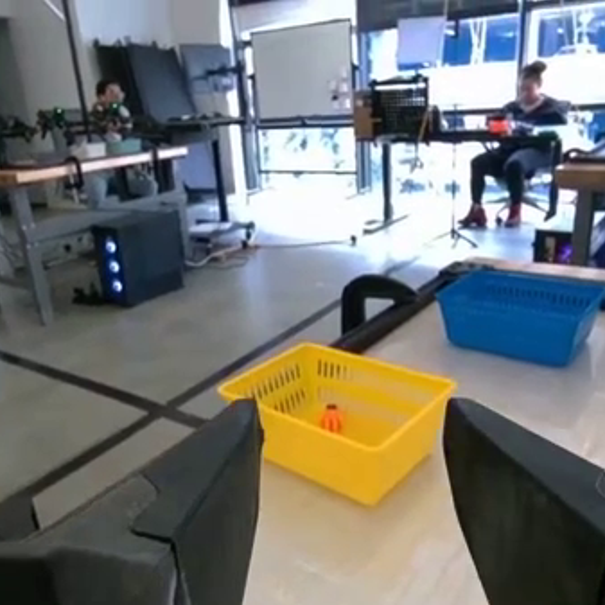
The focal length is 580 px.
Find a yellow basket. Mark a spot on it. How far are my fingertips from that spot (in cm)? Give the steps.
Where the fingertips would meet: at (352, 428), depth ≈ 11.0 cm
Yellow basket: at (390, 399), depth ≈ 48.5 cm
Ahead = object depth − fingertip depth = 48.5 − 11.0 = 37.5 cm
Right of the fingertips ≈ 6.7 cm
Down from the fingertips ≈ 4.2 cm
Straight-line distance = √(ahead² + right² + down²) = √(37.5² + 6.7² + 4.2²) = 38.3 cm
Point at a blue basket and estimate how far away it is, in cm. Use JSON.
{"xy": [521, 318], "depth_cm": 58.7}
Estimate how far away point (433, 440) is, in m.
0.445
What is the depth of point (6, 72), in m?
4.072
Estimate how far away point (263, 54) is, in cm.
411.0
